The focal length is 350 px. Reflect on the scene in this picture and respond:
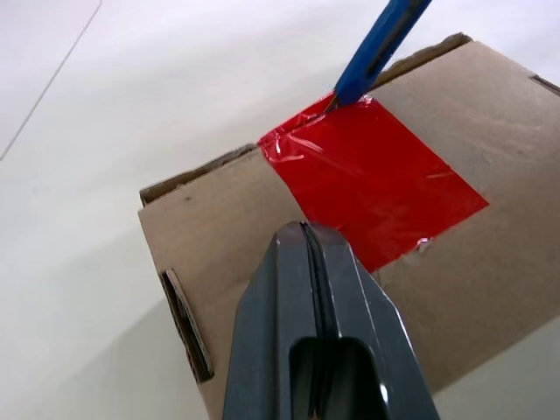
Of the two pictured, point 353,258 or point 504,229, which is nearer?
point 353,258

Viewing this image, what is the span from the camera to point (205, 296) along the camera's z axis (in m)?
0.099

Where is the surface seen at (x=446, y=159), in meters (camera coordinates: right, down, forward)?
(0.055, -0.017, 0.113)

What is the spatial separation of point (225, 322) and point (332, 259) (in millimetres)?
40

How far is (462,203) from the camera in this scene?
0.340ft

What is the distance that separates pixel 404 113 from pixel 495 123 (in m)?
0.031

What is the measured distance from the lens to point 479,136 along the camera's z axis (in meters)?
0.118

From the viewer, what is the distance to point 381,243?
0.329ft

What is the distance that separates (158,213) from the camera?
0.118 m

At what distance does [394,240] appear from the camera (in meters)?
0.100

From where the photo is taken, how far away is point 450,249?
97 mm

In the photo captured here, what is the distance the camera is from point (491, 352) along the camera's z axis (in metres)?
0.082

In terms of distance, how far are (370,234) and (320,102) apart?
0.063m

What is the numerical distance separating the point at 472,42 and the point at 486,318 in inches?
4.52

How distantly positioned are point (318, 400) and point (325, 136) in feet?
0.294

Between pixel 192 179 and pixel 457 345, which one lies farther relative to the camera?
pixel 192 179

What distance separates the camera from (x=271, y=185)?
11.7 cm

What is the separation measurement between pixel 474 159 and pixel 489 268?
0.128ft

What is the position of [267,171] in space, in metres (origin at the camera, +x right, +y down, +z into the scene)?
(-0.004, -0.014, 0.120)

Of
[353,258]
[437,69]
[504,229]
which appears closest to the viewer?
[353,258]

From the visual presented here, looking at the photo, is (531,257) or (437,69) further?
(437,69)

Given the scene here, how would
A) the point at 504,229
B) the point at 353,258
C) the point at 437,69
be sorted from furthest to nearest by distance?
1. the point at 437,69
2. the point at 504,229
3. the point at 353,258

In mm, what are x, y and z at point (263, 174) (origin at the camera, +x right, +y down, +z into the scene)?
(-6, -13, 120)
